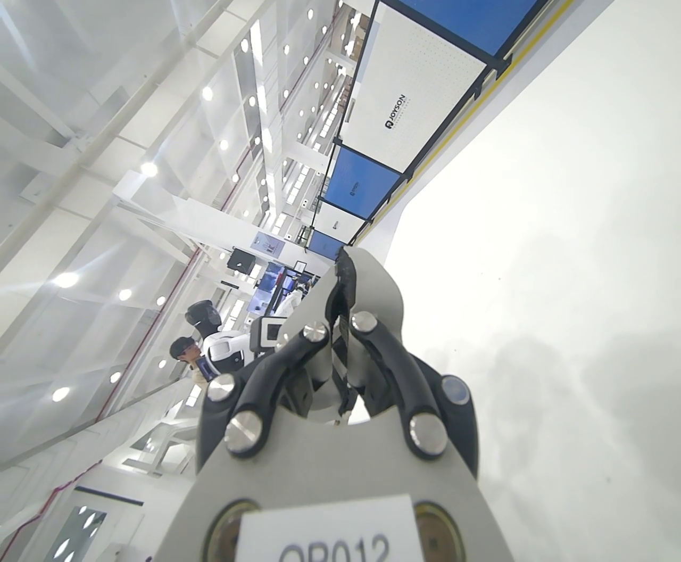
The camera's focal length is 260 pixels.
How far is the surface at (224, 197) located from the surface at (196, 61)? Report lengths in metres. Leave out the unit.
2.88
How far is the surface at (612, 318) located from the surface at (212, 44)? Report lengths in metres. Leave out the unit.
6.87
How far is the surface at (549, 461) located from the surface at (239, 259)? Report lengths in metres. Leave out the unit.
5.71
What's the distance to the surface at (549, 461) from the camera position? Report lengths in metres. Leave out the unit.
0.15
